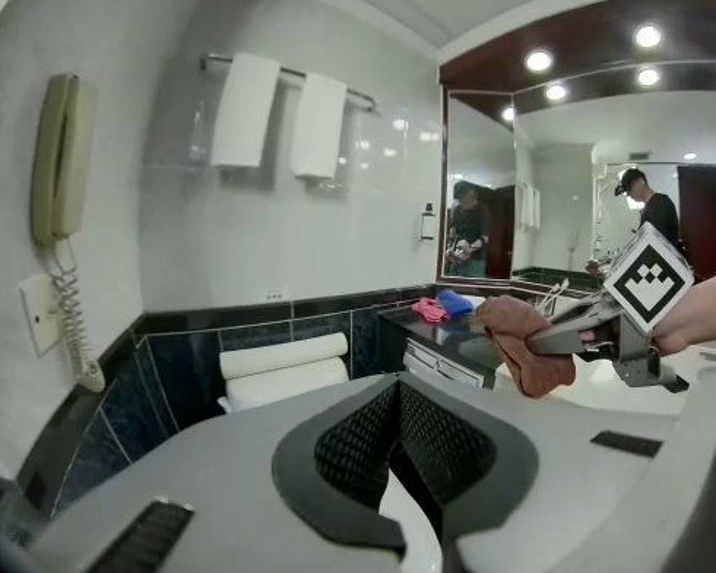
**Question:** Compute the depth of the surface at (423, 417) in camera coordinates. Report lengths in centimetres.
**Answer:** 8.6 centimeters

**Question:** Give the depth of the surface at (574, 325) relative to the camera. Report lengths in centimetres.
**Answer:** 16.6 centimeters

**Question:** Which is farther from the spot the photo was taken from, the surface at (431, 139) or the surface at (427, 331)?
**Answer:** The surface at (431, 139)

**Question:** Estimate how far from the lens the surface at (304, 69) is. Report lengths in centimetres.
**Answer:** 56.7 centimeters

